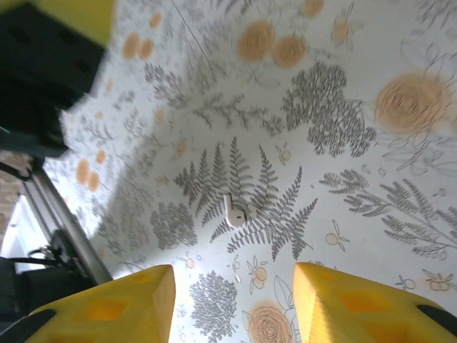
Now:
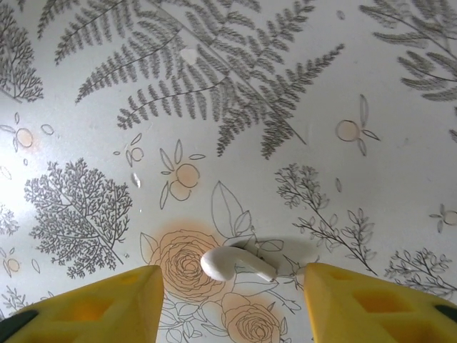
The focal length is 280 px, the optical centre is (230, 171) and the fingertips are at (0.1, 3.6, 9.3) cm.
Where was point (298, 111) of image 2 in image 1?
[305, 232]
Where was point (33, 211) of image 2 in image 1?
[192, 302]
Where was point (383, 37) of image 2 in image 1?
[333, 192]
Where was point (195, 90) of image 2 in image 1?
[258, 230]
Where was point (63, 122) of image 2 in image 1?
[205, 253]
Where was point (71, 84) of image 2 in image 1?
[208, 235]
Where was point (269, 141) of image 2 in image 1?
[295, 250]
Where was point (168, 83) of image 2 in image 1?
[246, 228]
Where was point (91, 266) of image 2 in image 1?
[220, 335]
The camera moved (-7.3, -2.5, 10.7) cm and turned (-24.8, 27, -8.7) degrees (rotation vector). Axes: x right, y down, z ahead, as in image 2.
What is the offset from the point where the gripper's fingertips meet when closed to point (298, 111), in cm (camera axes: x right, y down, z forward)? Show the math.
In image 1: (305, 232)
Lens distortion: small
Corrected for the turn = (305, 232) rotated by (24.8, -27, 8.7) degrees = (168, 107)
Shift in x = 168 - 298 = -130 px
Pixels from centre = 168 - 230 = -62 px
Depth = (focal length * move right - pixels from centre * move ahead) / shift = (280 * (-7.3) - (-62) * 10.7) / (-130) = (-2044 - (-663.4)) / (-130) = -1380.6 / (-130) = 10.6 cm
Right of the camera = (x - centre x) * depth / focal length = (298 - 230) * 10.6 / 280 = 2.6 cm
Down from the camera = (y - centre y) * depth / focal length = (111 - 171) * 10.6 / 280 = -2.3 cm
Offset = (right, down, depth) - fingertips = (2.6, -2.3, 10.6) - (0.1, 3.6, 9.3) = (2.5, -5.9, 1.3) cm
Between the fingers? no
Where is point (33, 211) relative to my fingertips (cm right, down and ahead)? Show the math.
In image 1: (192, 302)
Lens distortion: small
Corrected for the turn = (192, 302) rotated by (24.8, -27, 8.7) degrees = (34, 164)
Shift in y = 164 - 211 = -47 px
Pixels from centre = 164 - 171 = -7 px
Depth = (focal length * move down - pixels from centre * move ahead) / shift = (280 * (-2.5) - (-7) * 10.7) / (-47) = (-700 - (-74.9)) / (-47) = -625.1 / (-47) = 13.3 cm
Right of the camera = (x - centre x) * depth / focal length = (33 - 230) * 13.3 / 280 = -9.4 cm
Down from the camera = (y - centre y) * depth / focal length = (211 - 171) * 13.3 / 280 = 1.9 cm
Offset = (right, down, depth) - fingertips = (-9.4, 1.9, 13.3) - (0.1, 3.6, 9.3) = (-9.5, -1.7, 4.0) cm
Between the fingers? no
